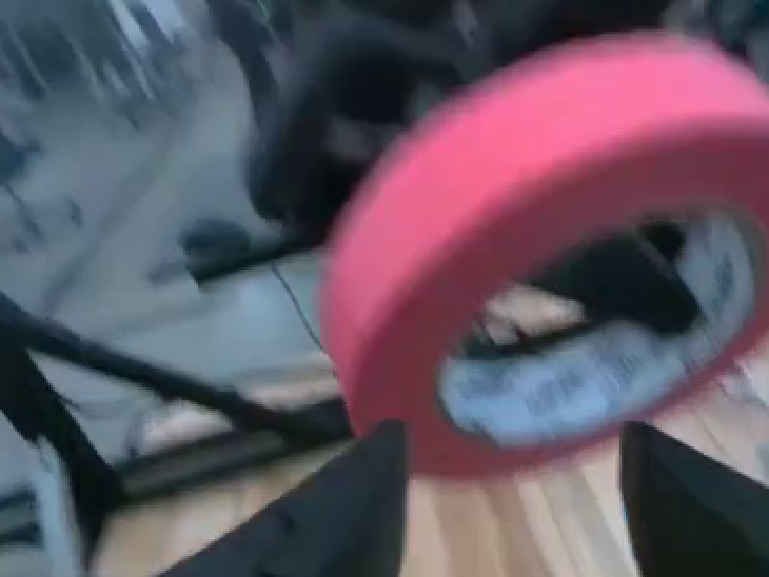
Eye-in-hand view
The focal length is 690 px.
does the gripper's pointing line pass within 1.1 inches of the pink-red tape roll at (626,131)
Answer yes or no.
No.

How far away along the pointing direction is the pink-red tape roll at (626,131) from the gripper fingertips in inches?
Still 0.7 inches.

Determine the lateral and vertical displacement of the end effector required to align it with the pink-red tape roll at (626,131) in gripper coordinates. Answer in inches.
You'd move 0.7 inches to the right and 1.9 inches up.

